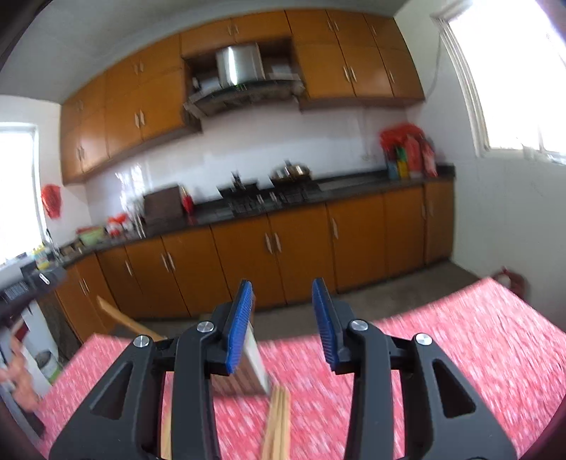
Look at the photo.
Operator: What's the depth of the point at (161,158) in this frame?
Robot: Its depth is about 178 centimetres.
Operator: Okay, the point at (311,358) versus the point at (207,305): which one's closer to the camera?
Robot: The closer one is the point at (311,358).
Operator: Can you tell me which is farther away, the point at (136,259) or the point at (291,387)?
Robot: Probably the point at (136,259).
Operator: In the actual world, the point at (207,305) is how far from the point at (136,259)?
Robot: Best guess: 66 centimetres.
Operator: Need depth of the point at (281,68) from the camera.
Robot: The point at (281,68) sits about 164 centimetres away.
